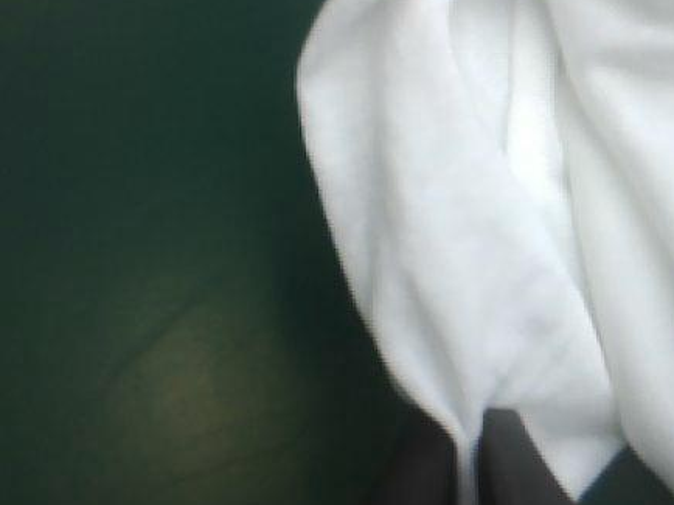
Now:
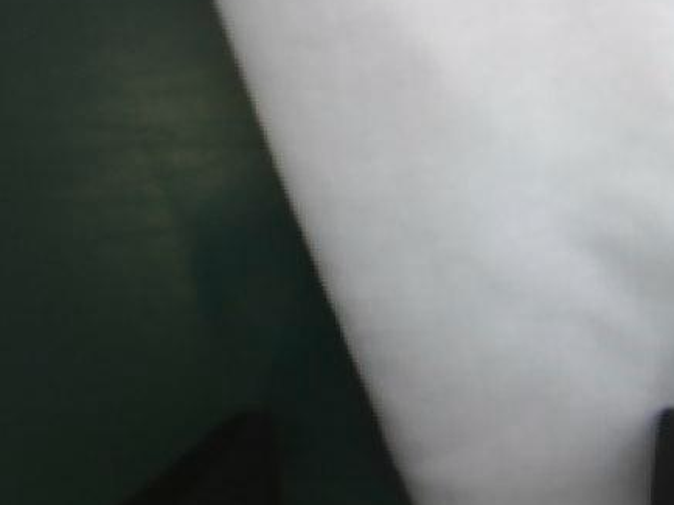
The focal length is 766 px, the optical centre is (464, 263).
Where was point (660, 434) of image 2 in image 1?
on the gripper
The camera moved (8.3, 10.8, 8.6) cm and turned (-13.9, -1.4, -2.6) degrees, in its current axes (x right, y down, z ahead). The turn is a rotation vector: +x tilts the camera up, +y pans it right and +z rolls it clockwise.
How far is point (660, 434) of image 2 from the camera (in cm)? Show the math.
Match in image 1: it moves with the camera, so can't triangulate
Depth ≈ 11.5 cm
